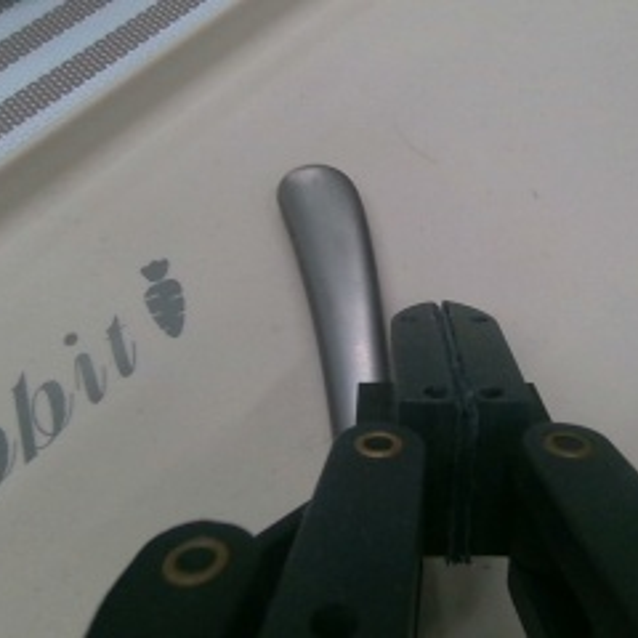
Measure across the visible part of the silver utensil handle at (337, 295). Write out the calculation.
Physical size ≈ 1.5 cm
Edges: (310, 302), (380, 286)
Apparent size = √((380 − 310)² + (302 − 286)²) = 72 px
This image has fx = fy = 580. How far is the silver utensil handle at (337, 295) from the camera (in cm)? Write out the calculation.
Depth = focal length × physical size / apparent size = 580 × 1.5 / 72 = 12.1 cm
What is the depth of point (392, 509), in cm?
6.0
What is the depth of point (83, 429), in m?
0.115
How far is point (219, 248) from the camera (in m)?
0.132
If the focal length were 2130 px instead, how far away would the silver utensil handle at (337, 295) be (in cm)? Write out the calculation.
Depth = focal length × physical size / apparent size = 2130 × 1.5 / 72 = 44.4 cm
